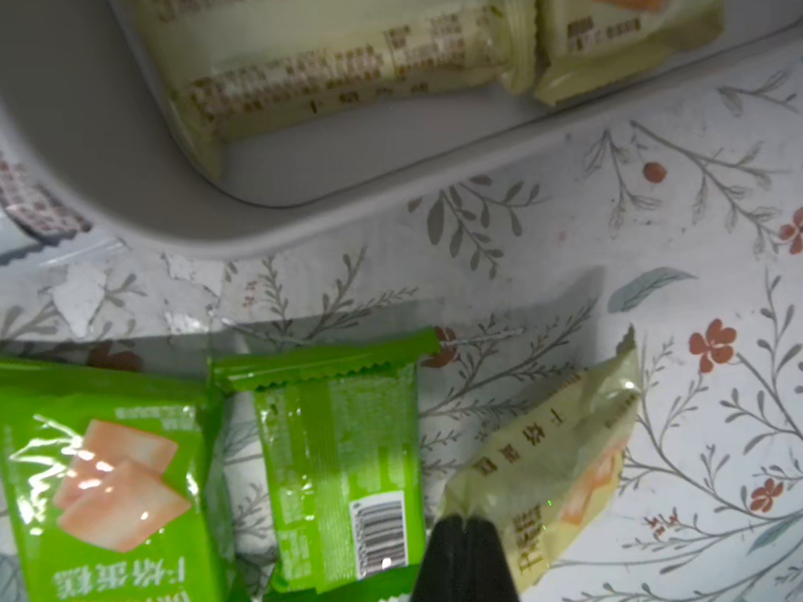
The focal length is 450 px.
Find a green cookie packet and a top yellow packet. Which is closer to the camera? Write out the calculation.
Green cookie packet: pixel (335, 398), depth ≈ 11.3 cm
Top yellow packet: pixel (308, 5), depth ≈ 8.4 cm
Depths: 8.4 < 11.3
Closer to the camera: top yellow packet
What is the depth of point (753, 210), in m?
0.149
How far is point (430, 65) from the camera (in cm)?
9.4
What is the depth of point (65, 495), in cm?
10.3
